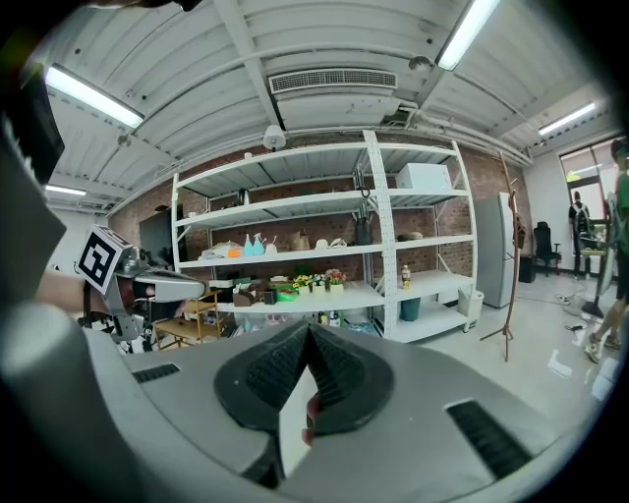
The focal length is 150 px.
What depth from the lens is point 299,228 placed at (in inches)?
68.96

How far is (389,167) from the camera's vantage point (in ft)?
4.673

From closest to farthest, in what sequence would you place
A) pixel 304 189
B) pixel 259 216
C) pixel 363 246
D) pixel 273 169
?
pixel 363 246 < pixel 273 169 < pixel 259 216 < pixel 304 189

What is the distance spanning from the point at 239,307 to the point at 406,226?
2.041m

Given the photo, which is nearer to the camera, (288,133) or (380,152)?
(380,152)

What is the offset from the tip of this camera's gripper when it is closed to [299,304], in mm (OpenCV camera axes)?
(-86, 388, 1069)

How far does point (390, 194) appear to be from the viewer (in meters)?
1.032

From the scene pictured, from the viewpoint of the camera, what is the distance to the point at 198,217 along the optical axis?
1156 mm

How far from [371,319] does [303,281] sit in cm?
100.1

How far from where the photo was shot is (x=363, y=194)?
3.393 ft

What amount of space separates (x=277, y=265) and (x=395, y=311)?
1.367 m

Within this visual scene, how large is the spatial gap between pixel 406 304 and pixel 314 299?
0.950 meters

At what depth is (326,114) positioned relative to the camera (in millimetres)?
1342

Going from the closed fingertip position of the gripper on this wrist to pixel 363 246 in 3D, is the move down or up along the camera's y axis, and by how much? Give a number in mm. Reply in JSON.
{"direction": "up", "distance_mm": 86}

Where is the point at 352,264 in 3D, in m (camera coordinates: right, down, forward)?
(0.501, 0.172, 1.737)

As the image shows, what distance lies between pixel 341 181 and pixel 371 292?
1292 millimetres

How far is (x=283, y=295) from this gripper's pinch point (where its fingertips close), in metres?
1.210

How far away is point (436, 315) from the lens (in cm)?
125.9

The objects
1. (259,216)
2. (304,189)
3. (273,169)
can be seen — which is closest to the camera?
(273,169)

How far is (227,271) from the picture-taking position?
186.0 cm

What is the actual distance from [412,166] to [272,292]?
163.4 cm

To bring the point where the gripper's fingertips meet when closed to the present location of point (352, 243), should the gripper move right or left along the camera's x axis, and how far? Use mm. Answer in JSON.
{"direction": "right", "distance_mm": 345}

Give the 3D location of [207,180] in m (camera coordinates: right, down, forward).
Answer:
(-1.049, -0.719, 1.254)

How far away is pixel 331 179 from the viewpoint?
1643 mm

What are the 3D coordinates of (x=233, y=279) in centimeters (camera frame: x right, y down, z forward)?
(-89.2, 33.6, 158.6)

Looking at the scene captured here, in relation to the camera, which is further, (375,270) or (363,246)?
(375,270)

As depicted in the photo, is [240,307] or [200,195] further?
[200,195]
